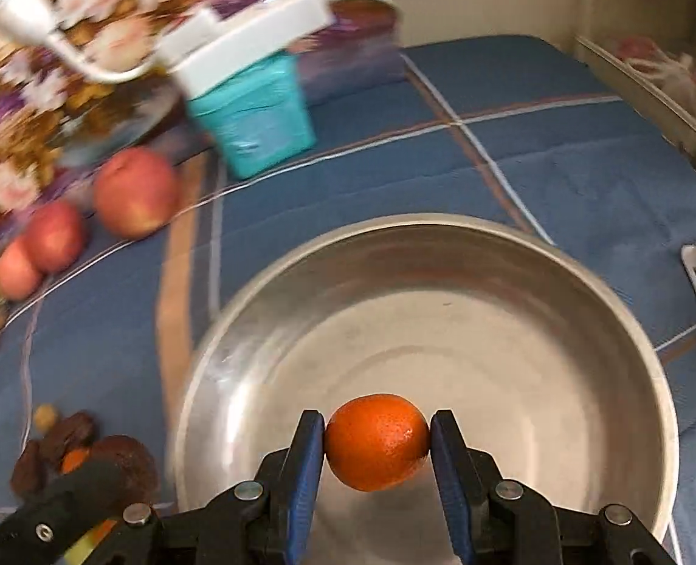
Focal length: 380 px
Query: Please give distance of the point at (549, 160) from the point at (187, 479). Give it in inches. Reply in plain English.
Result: The direct distance between the point at (549, 160) and the point at (187, 479) works out to 11.4 in.
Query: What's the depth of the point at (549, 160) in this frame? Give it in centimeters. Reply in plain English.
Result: Relative to the camera, the point at (549, 160) sits at a depth of 22.5 cm.
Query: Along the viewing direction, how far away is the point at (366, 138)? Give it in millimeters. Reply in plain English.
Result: The distance between the lens and the point at (366, 138) is 273 mm.
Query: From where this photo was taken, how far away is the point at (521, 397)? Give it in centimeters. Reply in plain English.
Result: Relative to the camera, the point at (521, 397) sits at a depth of 15.4 cm.
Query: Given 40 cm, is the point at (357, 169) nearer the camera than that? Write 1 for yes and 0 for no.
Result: 1
